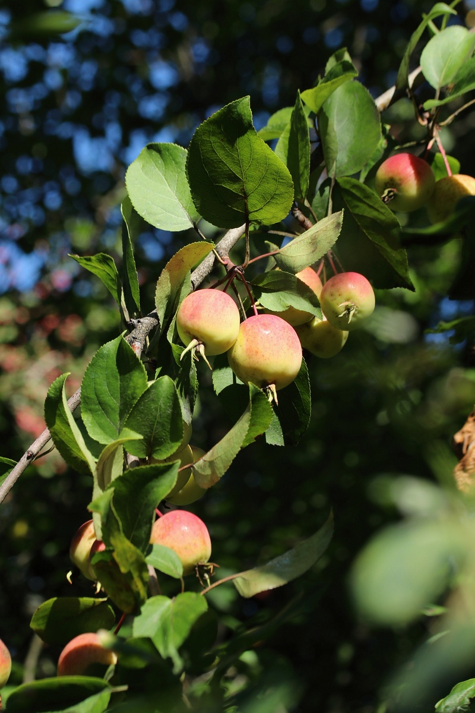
What's the depth of the green leaf at (236,170) in this frame (centimetres)?
=> 39.4cm
In three-dimensional space, how far apart are the green leaf at (236,170) and the red and yellow crabapple at (266,352) (centimetres)?
=> 8.1cm
Before I pick it up, is the green leaf at (236,170) wider than 9cm? Write 1 for yes and 0 for no.
=> 0
